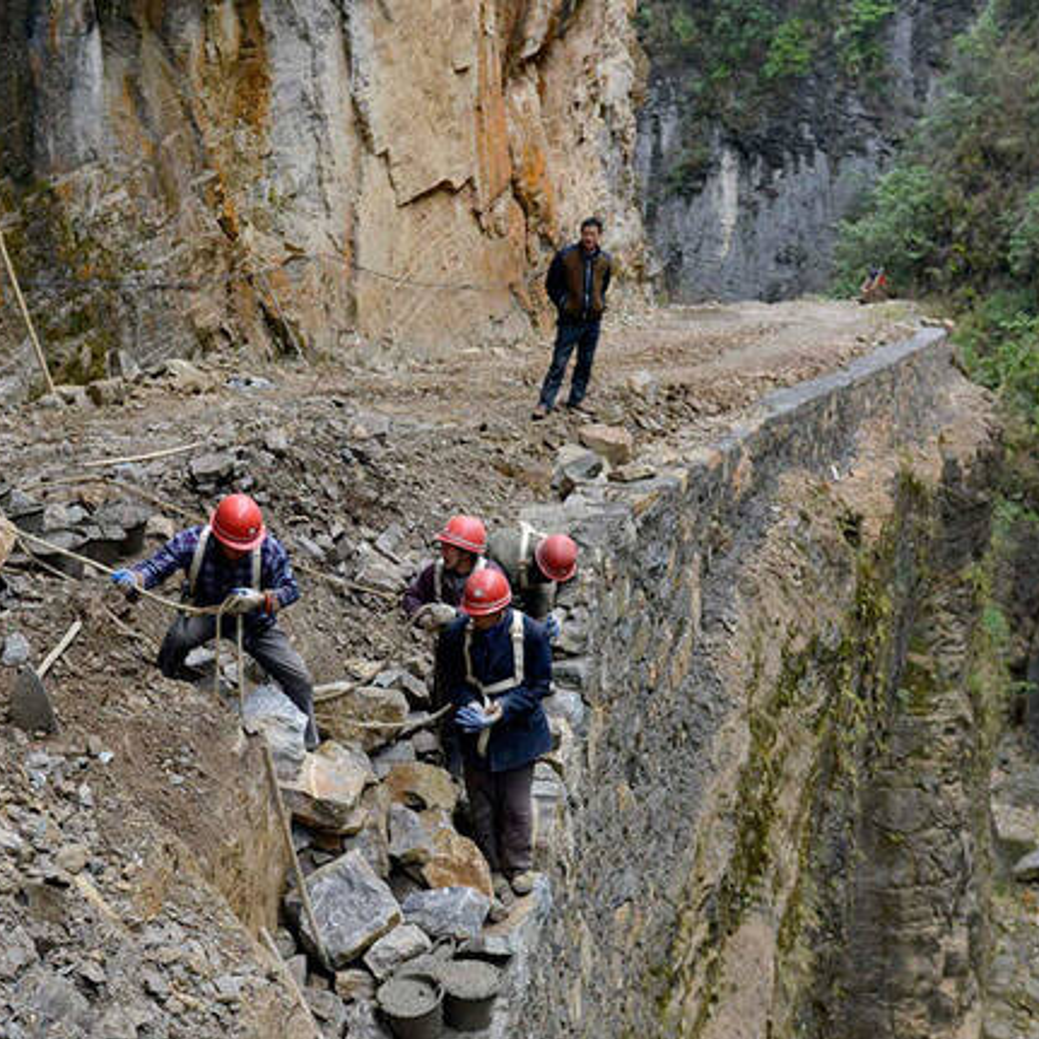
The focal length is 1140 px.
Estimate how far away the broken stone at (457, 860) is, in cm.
470.7
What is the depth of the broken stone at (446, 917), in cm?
444.1
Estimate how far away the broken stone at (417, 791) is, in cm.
512.9
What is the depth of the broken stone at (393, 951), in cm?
417.6
